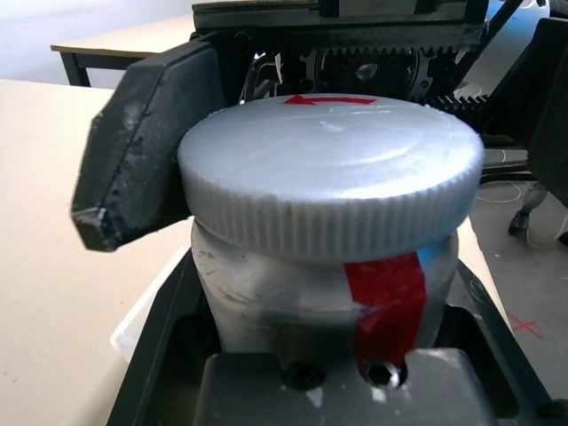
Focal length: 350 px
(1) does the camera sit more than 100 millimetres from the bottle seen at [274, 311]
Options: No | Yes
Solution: No
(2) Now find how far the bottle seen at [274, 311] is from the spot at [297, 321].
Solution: 5 millimetres.
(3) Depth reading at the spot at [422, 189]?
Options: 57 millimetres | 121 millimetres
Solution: 57 millimetres
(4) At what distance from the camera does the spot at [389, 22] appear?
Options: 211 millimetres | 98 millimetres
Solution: 98 millimetres
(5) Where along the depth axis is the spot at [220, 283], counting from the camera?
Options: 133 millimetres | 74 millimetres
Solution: 74 millimetres
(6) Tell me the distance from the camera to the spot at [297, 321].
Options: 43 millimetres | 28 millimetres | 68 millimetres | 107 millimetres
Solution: 68 millimetres
